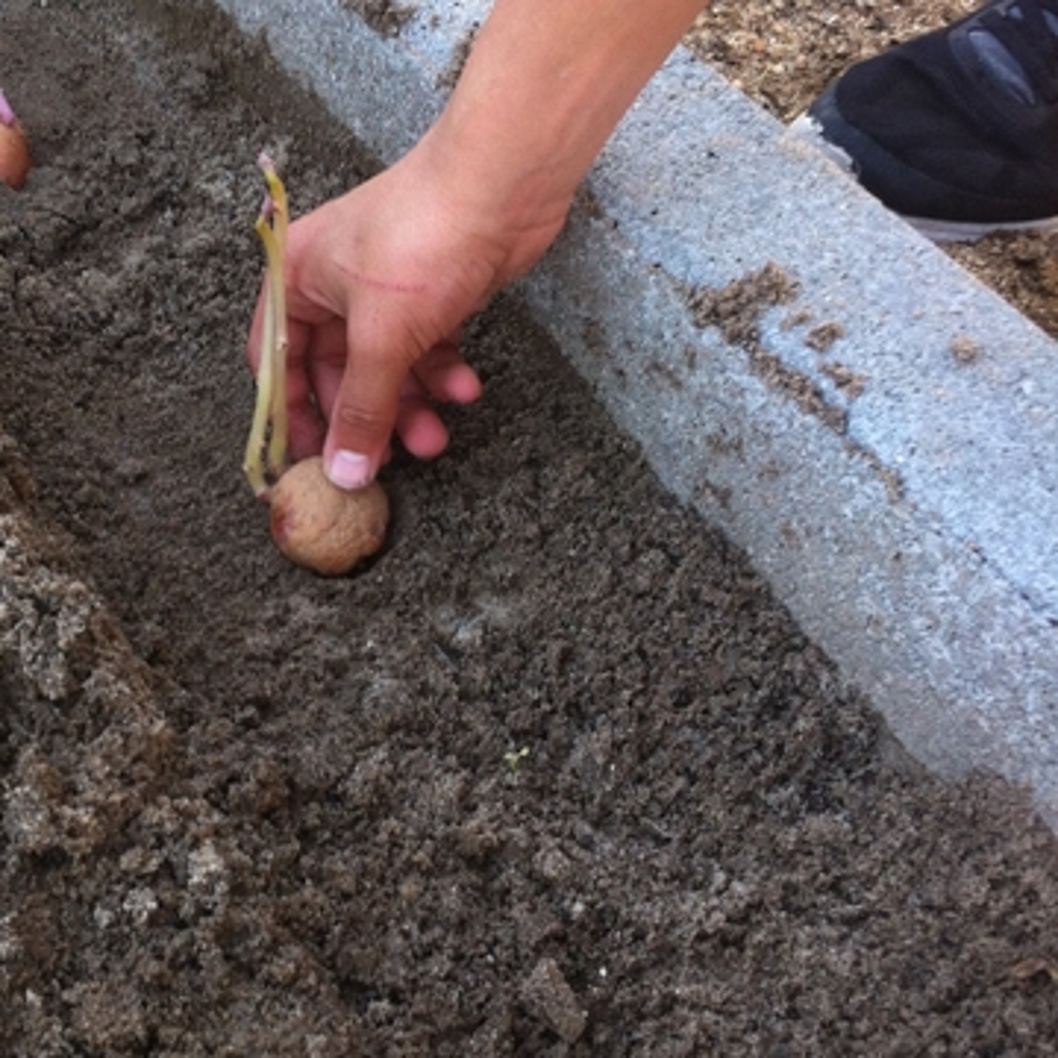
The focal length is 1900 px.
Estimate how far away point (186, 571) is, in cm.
68.3
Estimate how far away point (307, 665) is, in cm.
65.1
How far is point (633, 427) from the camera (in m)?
0.69
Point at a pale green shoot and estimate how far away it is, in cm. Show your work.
Position in the image: (271, 345)
Endpoints: (263, 495), (271, 160)
Apparent span = √((271 − 263)² + (495 − 160)²) = 335 px
Real span ≈ 12.0 cm
Distance from the camera = focal length × real span / apparent span = 1900 × 12.0 / 335 = 68.1 cm
